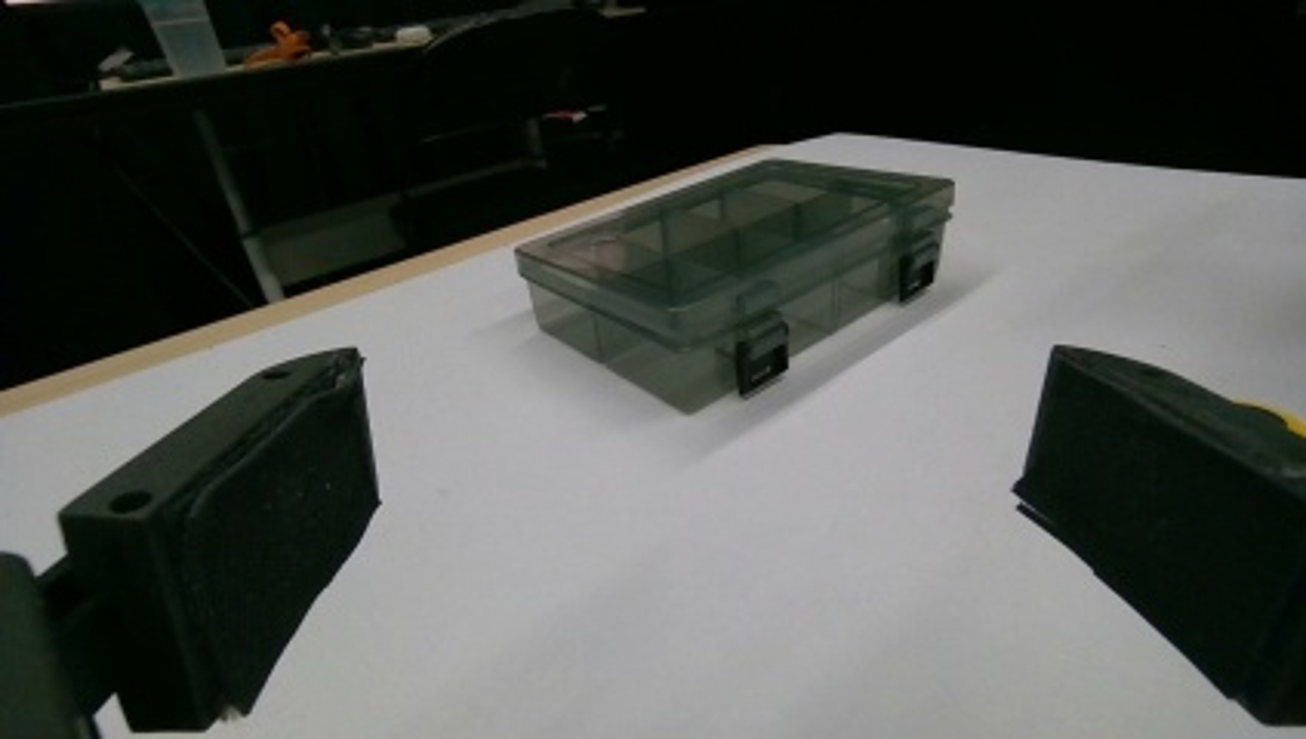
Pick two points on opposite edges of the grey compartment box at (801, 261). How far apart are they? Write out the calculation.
True size ≈ 20.8 cm
Edges: (569, 342), (947, 211)
Size in pixels = sqrt((947 - 569)^2 + (342 - 211)^2) = 400 px
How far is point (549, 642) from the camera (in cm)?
19.2
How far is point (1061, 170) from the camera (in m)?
0.519
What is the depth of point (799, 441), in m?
0.260
